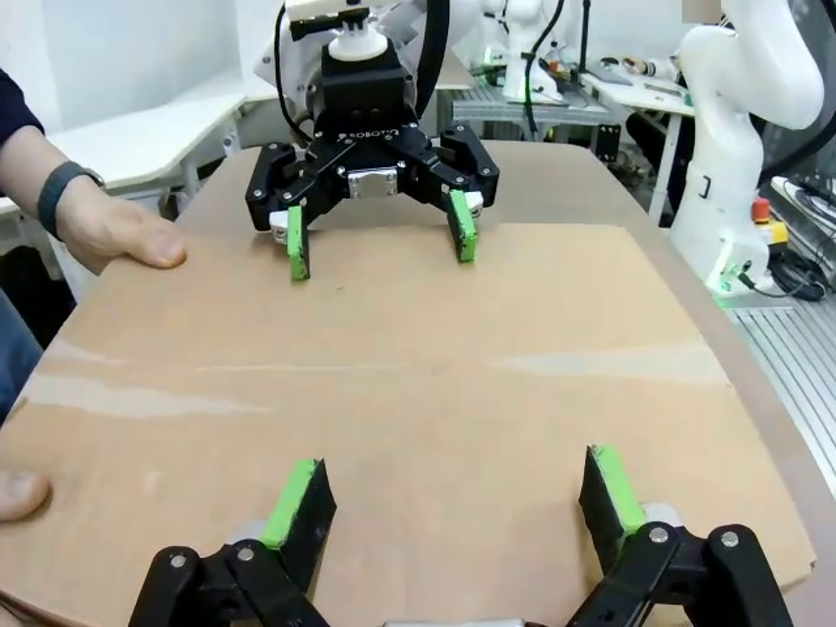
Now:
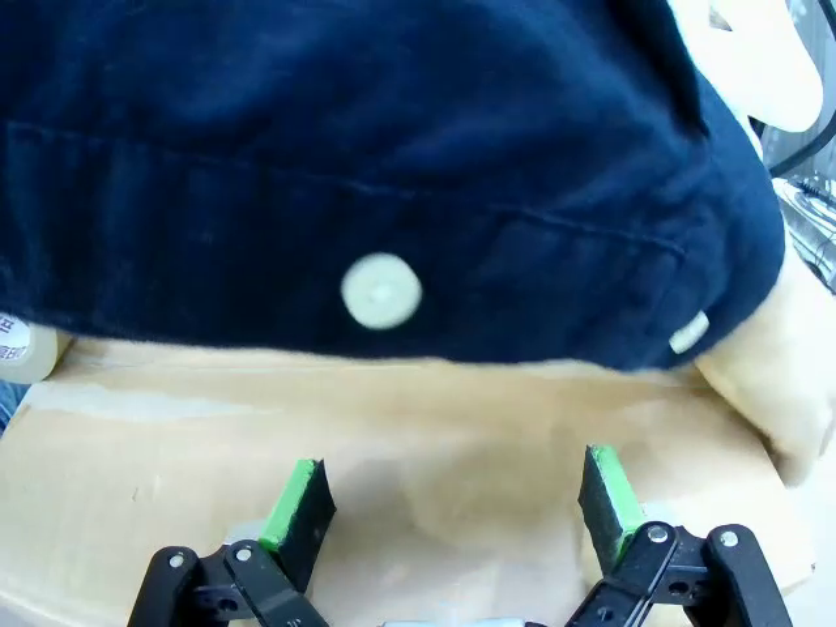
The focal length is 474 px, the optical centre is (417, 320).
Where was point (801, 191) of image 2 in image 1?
[802, 189]
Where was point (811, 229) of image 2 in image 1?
[812, 228]
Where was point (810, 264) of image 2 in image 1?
[810, 262]
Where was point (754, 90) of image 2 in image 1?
[755, 88]
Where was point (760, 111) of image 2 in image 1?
[762, 109]
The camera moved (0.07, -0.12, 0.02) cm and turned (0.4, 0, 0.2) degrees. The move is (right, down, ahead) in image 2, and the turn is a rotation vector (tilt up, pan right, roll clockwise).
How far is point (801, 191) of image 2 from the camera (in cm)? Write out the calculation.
In image 1: (802, 189)
Lens distortion: too large to triangulate
Depth ≈ 75.9 cm
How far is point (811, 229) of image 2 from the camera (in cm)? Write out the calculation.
In image 1: (812, 228)
Lens distortion: too large to triangulate
Depth ≈ 69.3 cm
